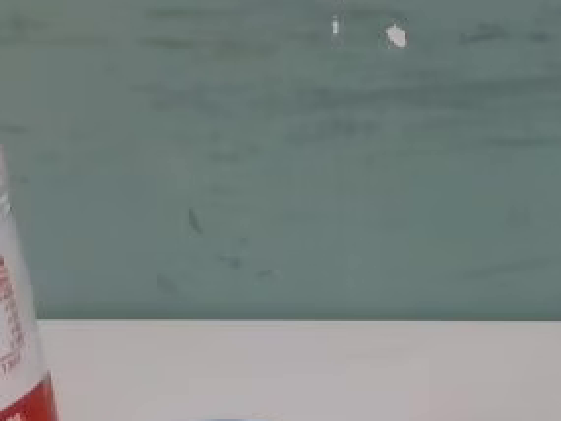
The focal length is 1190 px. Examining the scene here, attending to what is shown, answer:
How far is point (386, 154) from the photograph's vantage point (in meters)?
0.51

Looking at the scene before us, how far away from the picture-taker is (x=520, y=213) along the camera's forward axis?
19.33 inches

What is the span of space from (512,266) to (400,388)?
0.08 metres

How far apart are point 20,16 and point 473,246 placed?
8.84 inches

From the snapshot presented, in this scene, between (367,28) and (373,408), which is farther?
(367,28)

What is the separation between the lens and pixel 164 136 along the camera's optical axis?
544 millimetres

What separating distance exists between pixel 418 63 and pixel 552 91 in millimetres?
56

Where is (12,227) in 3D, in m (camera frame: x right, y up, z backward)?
(-0.054, -0.004, -0.254)

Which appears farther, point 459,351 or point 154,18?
point 154,18

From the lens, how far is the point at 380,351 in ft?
1.61

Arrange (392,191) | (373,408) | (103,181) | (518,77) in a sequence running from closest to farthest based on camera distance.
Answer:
(373,408) < (518,77) < (392,191) < (103,181)

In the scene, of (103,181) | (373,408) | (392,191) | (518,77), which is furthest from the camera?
(103,181)

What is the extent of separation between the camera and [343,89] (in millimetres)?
505

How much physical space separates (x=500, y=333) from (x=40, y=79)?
0.776ft

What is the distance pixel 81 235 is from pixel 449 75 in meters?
0.20

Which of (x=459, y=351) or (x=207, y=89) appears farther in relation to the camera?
(x=207, y=89)

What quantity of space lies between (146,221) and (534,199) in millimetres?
182

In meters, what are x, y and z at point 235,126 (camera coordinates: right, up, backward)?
(-0.019, 0.036, -0.529)

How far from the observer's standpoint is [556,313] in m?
0.50

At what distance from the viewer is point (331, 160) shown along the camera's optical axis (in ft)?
1.69

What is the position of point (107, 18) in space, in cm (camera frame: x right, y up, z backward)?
(-7.4, 8.2, -53.7)

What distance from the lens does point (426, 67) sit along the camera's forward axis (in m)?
0.49

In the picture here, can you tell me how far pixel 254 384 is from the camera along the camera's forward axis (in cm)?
47.6
